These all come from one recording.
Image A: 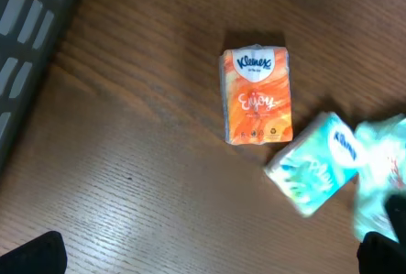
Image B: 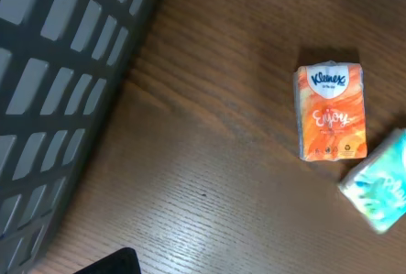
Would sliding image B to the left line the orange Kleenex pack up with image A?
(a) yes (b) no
(a)
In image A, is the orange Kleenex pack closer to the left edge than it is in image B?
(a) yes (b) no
(a)
